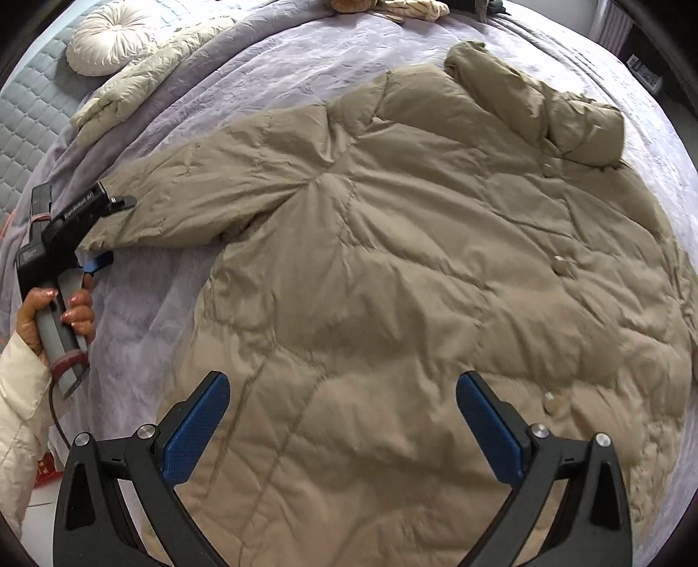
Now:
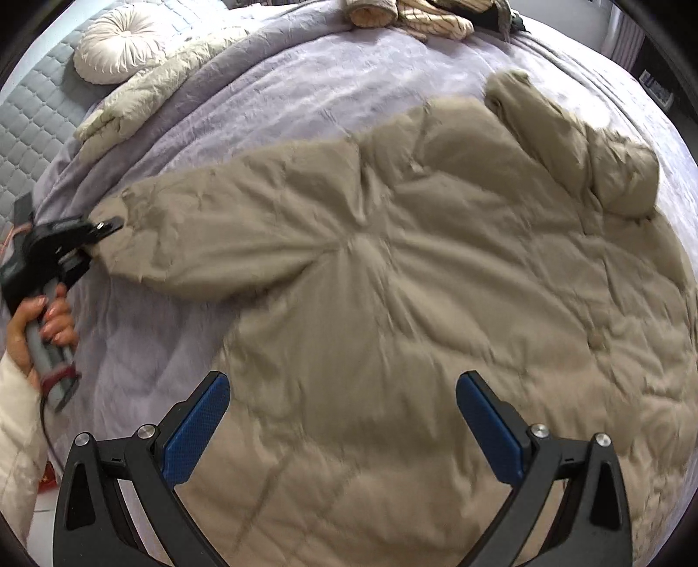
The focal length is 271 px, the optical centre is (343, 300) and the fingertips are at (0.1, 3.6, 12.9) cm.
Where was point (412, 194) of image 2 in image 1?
[372, 140]
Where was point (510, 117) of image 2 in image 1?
[464, 77]
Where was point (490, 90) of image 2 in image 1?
[449, 57]
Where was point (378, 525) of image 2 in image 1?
[347, 434]
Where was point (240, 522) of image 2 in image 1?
[217, 446]
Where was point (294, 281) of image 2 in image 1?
[271, 213]
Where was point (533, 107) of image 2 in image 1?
[486, 68]
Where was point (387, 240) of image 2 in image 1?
[349, 175]
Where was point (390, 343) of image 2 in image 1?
[352, 253]
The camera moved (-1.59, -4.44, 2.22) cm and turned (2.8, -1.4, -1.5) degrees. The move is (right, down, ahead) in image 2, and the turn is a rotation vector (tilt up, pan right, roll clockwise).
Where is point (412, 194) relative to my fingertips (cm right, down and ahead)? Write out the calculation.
In image 1: (372, 140)
Lens distortion: too large to triangulate
Estimated depth ≈ 17.2 cm
Right of the camera ≈ 4.7 cm
Down from the camera ≈ -7.3 cm
From the fingertips = (right, down, depth) - fingertips = (4.7, -7.3, 17.2) - (0.1, 3.6, 12.9) = (4.6, -10.9, 4.3) cm
Between the fingers? no
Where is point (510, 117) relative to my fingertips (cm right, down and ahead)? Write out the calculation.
In image 1: (464, 77)
Lens distortion: too large to triangulate
Estimated depth ≈ 15.3 cm
Right of the camera ≈ 13.8 cm
Down from the camera ≈ -15.1 cm
From the fingertips = (right, down, depth) - fingertips = (13.8, -15.1, 15.3) - (0.1, 3.6, 12.9) = (13.7, -18.7, 2.4) cm
Between the fingers? no
